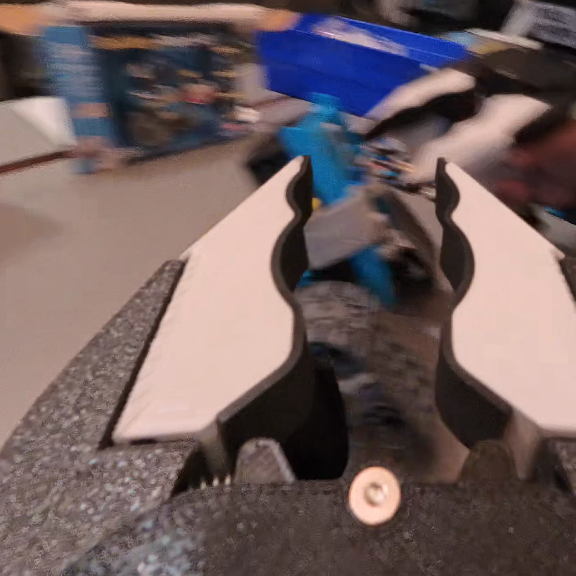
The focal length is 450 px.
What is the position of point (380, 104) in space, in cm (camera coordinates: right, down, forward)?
(13.4, -26.3, 58.5)

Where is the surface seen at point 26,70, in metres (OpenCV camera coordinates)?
(-1.202, -1.067, 2.281)

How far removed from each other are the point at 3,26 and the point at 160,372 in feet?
1.394

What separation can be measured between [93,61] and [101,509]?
0.434 meters

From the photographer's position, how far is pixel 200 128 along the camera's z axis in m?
0.499

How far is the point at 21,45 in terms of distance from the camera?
2492mm

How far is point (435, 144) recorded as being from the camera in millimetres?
218

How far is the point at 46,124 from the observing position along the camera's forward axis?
1.709ft

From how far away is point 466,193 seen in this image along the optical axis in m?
0.105

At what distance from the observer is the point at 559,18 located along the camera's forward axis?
227 millimetres

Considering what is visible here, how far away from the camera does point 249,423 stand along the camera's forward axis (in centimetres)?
7.3

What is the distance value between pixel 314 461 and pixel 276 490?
0.175 meters

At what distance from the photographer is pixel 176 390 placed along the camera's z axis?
0.076 meters

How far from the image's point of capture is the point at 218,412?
7.2 cm

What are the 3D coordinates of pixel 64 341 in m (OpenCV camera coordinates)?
(-0.118, 0.024, 0.295)
